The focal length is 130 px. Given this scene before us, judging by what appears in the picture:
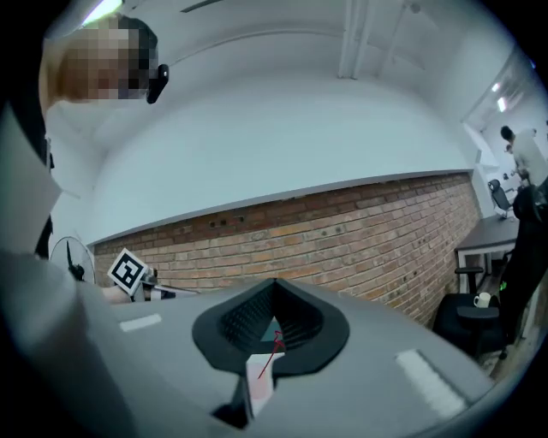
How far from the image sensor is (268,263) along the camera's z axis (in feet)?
2.217

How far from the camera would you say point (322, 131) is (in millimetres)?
711

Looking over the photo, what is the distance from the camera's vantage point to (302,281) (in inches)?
25.05

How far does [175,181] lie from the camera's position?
0.711 m

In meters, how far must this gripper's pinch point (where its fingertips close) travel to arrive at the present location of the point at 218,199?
0.628

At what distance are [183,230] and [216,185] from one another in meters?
0.413

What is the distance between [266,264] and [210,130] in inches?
40.21

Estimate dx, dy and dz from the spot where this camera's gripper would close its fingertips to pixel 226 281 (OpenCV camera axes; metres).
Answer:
(-0.273, 0.318, 0.560)

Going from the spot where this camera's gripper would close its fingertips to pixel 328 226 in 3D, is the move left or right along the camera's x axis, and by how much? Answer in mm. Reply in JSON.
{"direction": "right", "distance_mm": 305}

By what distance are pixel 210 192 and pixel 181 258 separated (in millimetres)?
491

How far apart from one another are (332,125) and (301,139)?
270 mm

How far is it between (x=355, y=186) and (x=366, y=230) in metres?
0.290

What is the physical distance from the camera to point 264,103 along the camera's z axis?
0.837 meters

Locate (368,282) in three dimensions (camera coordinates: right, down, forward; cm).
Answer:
(52.7, 37.4, 59.4)

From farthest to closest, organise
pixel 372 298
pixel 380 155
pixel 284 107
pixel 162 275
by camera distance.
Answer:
1. pixel 284 107
2. pixel 162 275
3. pixel 380 155
4. pixel 372 298

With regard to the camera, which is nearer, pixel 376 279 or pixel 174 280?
pixel 376 279

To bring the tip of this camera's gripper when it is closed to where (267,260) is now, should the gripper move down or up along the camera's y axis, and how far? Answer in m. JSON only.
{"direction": "down", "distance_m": 0.184}

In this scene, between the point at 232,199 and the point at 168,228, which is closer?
the point at 232,199

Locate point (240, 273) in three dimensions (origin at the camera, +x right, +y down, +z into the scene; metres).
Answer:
(-0.197, 0.315, 0.674)

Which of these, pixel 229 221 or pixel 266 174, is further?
pixel 229 221

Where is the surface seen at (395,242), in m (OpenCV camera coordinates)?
(0.747, 0.160, 0.630)

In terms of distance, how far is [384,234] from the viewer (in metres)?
0.650

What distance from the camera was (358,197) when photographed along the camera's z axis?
0.722m

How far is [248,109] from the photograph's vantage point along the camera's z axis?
83.1cm

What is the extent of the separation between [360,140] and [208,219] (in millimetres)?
1101

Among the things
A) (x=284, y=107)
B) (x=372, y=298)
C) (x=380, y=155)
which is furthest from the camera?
(x=284, y=107)

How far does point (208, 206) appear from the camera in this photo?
0.640 metres
